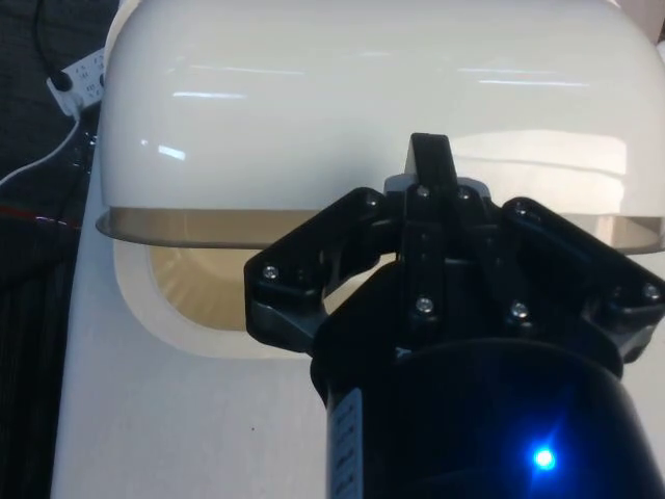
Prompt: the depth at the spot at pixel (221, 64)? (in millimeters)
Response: I'd say 295 millimeters.

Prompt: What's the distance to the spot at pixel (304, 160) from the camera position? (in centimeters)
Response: 29.6 centimeters from the camera.

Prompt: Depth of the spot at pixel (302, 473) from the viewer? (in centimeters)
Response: Maybe 61.6 centimeters.

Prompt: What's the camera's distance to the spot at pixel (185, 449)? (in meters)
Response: The camera is 0.606 meters from the spot at pixel (185, 449).

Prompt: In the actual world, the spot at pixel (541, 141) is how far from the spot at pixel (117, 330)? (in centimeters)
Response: About 42.5 centimeters, straight-line.

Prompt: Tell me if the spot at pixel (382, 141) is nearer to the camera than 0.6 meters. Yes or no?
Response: yes

